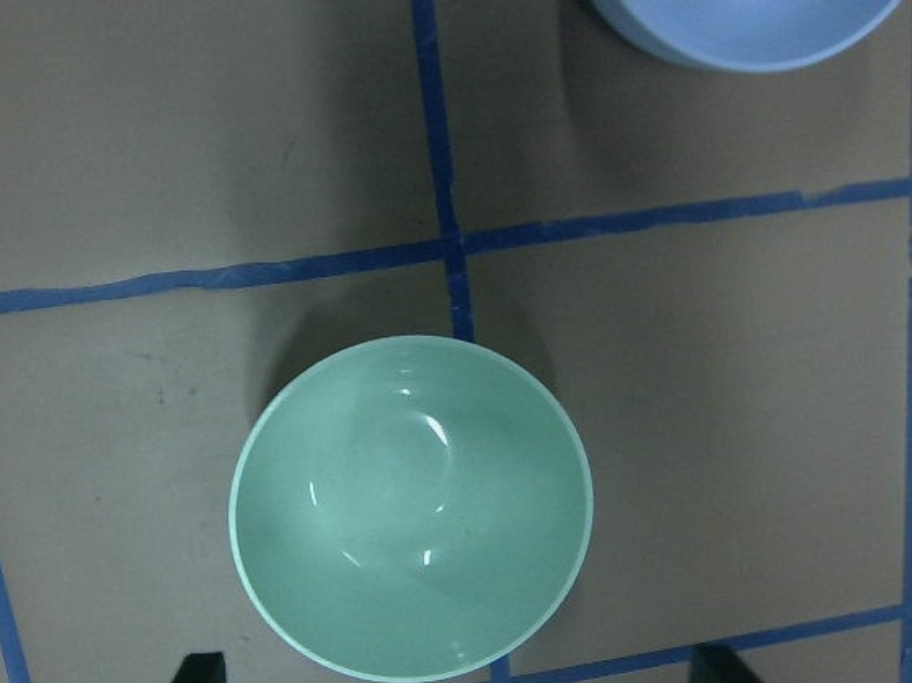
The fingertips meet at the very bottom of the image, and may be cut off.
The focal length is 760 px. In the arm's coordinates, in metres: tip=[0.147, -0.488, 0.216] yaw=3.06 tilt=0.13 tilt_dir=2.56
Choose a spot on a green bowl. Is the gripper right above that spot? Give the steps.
Green bowl: at (413, 488)
Going straight down, the gripper lands at: (374, 440)
Error right in the picture ~ 0.018 m
Error up in the picture ~ -0.025 m
Picture right, in the arm's axes = (cos(yaw), sin(yaw)) = (cos(3.06), sin(3.06)) = (-0.997, 0.082)
Picture up, in the arm's axes = (-sin(yaw), cos(yaw)) = (-0.082, -0.997)
Move = error right * picture right + error up * picture up = 0.018 * (-0.997, 0.082) + (-0.025) * (-0.082, -0.997) = (-0.016, 0.026) m
New position = tip + move = (0.147, -0.488) + (-0.016, 0.026) = (0.131, -0.462) m
Distance to move = sqrt((-0.016)**2 + 0.026**2) = 0.031 m
Lined up (within 0.02 m)? 0.031 >= 0.02, so no
